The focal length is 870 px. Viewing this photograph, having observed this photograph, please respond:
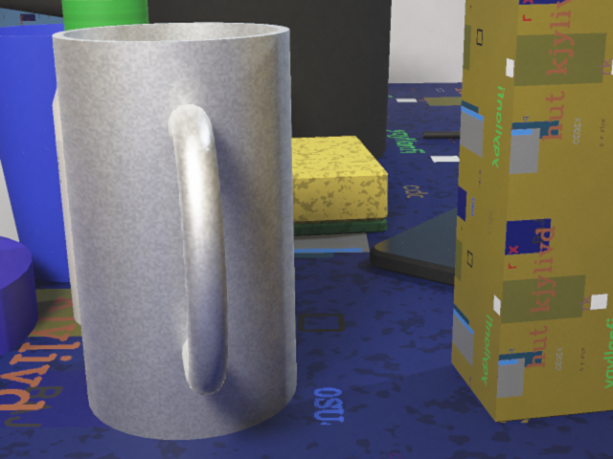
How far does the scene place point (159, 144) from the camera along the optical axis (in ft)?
0.749

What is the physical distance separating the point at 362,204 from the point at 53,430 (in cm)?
21.6

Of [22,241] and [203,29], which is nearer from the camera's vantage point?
[203,29]

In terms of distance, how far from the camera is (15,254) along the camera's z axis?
342 millimetres

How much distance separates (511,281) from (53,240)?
0.209 metres

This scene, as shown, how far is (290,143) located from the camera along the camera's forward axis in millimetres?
259

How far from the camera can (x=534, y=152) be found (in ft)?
0.777

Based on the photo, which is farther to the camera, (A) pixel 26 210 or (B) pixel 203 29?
(A) pixel 26 210

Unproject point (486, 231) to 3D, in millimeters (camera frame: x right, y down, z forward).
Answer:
(53, 1, 258)

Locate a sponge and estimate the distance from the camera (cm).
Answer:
[337,187], 43.2 cm

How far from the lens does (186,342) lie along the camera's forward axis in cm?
24.5

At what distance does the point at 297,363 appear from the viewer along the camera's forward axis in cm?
30.1

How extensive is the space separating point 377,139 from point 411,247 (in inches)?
8.39

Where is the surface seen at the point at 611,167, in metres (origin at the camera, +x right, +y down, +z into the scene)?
(0.084, -0.017, 0.242)

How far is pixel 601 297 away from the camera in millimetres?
254

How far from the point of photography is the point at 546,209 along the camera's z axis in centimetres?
24.2

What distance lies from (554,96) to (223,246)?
0.323 ft

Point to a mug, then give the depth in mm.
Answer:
[145,228], 235 mm

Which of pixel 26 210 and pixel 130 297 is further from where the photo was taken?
pixel 26 210
